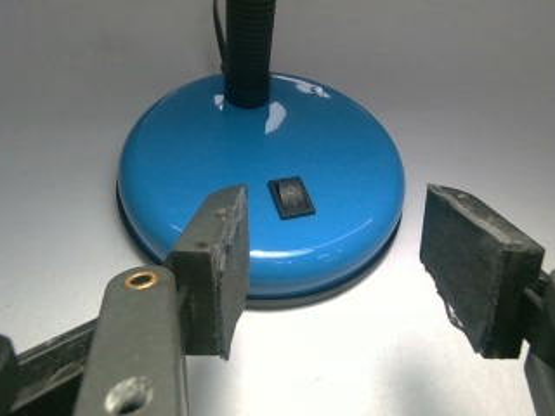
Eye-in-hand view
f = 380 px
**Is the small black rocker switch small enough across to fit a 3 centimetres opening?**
yes

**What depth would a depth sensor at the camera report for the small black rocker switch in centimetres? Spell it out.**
sixteen centimetres

